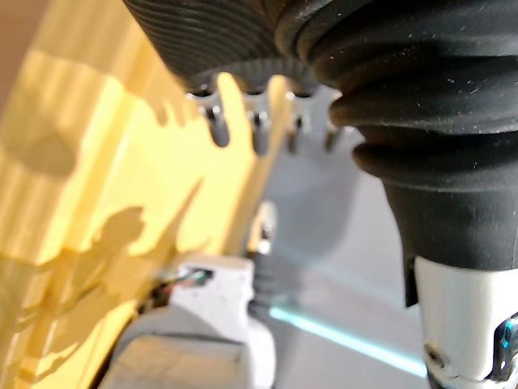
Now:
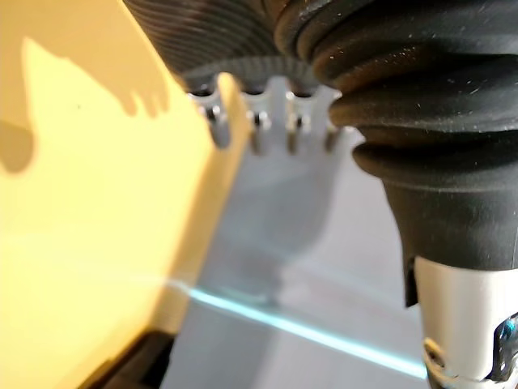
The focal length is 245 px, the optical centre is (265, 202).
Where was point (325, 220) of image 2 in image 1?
[343, 228]
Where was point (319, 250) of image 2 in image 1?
[337, 256]
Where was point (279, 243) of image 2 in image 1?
[300, 248]
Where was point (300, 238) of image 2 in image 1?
[320, 244]
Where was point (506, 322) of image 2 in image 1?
on the gripper
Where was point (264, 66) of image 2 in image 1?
on the gripper
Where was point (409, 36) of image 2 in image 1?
on the gripper
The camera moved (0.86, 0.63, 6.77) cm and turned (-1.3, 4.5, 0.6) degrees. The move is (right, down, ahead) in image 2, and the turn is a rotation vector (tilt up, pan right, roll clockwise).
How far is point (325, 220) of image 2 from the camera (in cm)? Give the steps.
In image 1: (343, 228)
Lens distortion: small
With the camera's turn undone = (343, 228) rotated by (1.3, -4.5, -0.6) degrees = (322, 221)
Shift in x = 322 − 325 = -3 px, too small to triangulate
Depth ≈ 67.6 cm
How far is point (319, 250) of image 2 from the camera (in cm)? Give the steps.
In image 1: (337, 256)
Lens distortion: small
With the camera's turn undone = (337, 256) rotated by (1.3, -4.5, -0.6) degrees = (317, 249)
Shift in x = 317 − 319 = -2 px, too small to triangulate
Depth ≈ 67.7 cm
